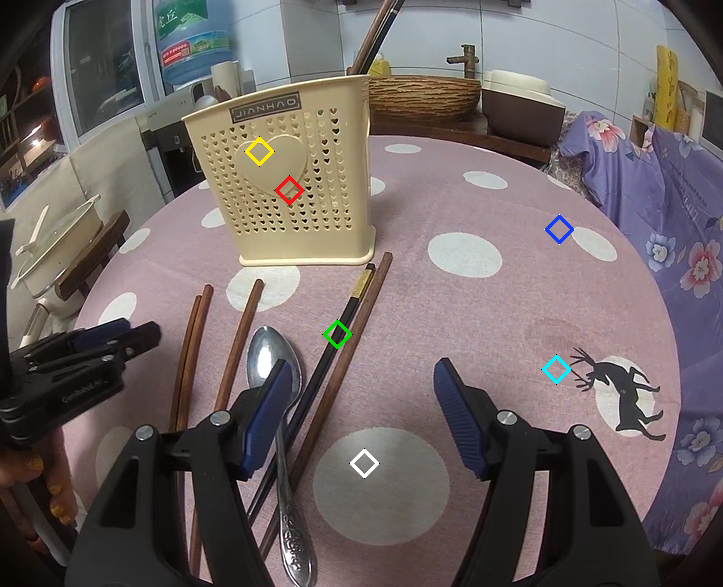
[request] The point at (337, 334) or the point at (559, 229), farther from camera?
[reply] the point at (559, 229)
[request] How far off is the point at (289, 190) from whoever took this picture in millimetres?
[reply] approx. 195 mm
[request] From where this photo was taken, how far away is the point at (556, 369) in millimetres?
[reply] approx. 151 mm
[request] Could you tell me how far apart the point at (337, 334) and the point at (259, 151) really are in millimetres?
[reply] approx. 142 mm
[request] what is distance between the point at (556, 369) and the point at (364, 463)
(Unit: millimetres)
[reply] approx. 140 mm
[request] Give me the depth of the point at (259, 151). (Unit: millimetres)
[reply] approx. 170 mm
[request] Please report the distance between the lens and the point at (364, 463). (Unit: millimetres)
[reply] approx. 128 mm
